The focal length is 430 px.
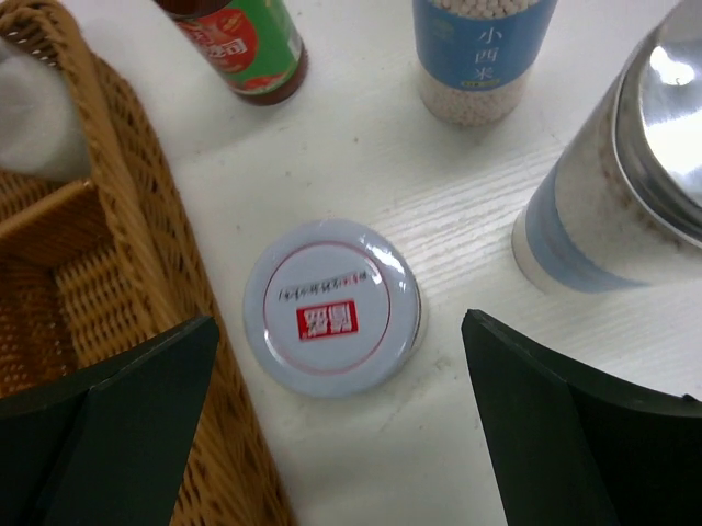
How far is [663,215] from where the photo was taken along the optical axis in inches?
3.58

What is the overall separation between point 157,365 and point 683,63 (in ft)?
0.433

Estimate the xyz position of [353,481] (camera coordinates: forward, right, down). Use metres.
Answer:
(0.228, 0.000, 0.114)

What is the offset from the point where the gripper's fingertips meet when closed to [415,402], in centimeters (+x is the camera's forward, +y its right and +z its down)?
(7.8, 3.8, 5.2)

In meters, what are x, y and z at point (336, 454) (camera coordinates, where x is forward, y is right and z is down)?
(0.231, -0.009, 0.101)

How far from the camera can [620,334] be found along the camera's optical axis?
212mm

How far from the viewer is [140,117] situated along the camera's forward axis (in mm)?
272

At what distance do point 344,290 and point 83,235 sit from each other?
189mm

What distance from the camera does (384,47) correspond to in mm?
258

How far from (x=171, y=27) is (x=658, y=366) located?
35.4 centimetres

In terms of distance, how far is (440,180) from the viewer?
0.240m

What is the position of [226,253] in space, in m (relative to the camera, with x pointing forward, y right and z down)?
(0.260, -0.076, -0.008)

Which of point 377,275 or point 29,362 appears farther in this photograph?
point 29,362

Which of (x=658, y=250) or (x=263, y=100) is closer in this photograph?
(x=658, y=250)

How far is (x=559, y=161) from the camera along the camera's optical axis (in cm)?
14.4

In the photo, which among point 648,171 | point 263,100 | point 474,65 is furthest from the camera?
point 263,100

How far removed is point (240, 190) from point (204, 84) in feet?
0.258

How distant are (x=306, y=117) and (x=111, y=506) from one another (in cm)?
22.6

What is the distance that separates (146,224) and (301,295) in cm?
10.4

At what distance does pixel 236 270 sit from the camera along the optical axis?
257 millimetres

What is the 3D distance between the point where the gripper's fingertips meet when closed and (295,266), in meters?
0.024

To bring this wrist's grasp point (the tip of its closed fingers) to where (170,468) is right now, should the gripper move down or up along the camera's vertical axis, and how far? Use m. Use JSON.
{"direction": "down", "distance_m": 0.033}

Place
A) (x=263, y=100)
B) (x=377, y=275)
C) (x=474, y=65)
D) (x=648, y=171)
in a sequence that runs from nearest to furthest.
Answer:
(x=648, y=171) → (x=377, y=275) → (x=474, y=65) → (x=263, y=100)

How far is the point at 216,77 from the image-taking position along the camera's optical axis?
27.8cm

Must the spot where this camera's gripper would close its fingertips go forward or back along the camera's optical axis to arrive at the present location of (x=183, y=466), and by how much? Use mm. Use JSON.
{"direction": "back", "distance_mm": 31}

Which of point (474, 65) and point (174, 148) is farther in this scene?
point (174, 148)

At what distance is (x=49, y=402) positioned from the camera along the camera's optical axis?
0.073 m
